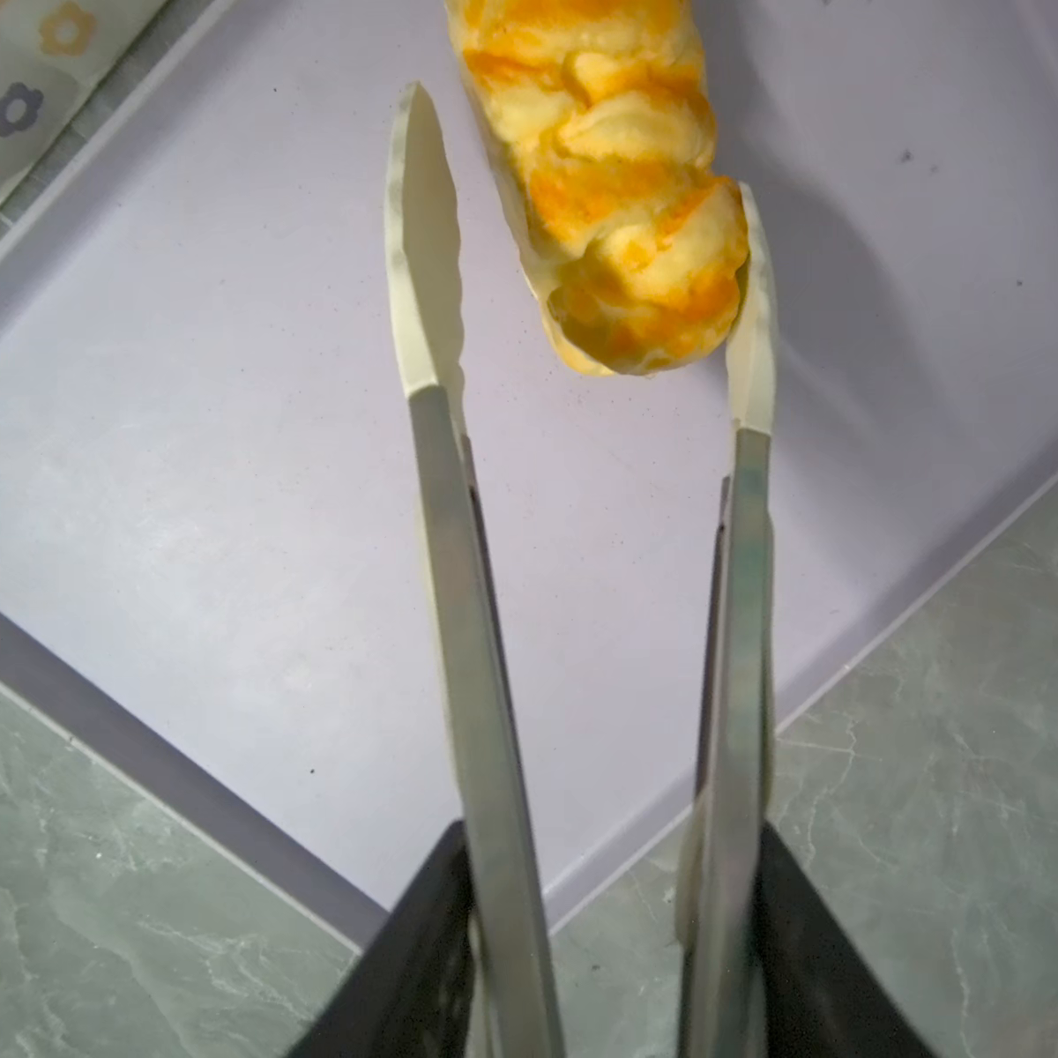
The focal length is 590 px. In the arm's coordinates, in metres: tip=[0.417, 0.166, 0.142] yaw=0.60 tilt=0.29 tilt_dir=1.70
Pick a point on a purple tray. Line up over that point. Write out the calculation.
Purple tray: pixel (179, 460)
Spot straight below the gripper: (551, 588)
Gap right in the image ≈ -0.116 m
Gap up in the image ≈ 0.045 m
Image right, in the arm's axes = (cos(yaw), sin(yaw)) = (cos(0.60), sin(0.60)) = (0.825, 0.565)
Image up, in the arm's axes = (-sin(yaw), cos(yaw)) = (-0.565, 0.825)
Move = gap right · image right + gap up · image up = -0.116 · (0.825, 0.565) + 0.045 · (-0.565, 0.825) = (-0.121, -0.028) m
New position = tip + move = (0.417, 0.166) + (-0.121, -0.028) = (0.296, 0.138) m
Length of the move = √((-0.121)² + (-0.028)²) = 0.124 m
Lined up already (within 0.02 m)? 0.124 ≥ 0.02, so no
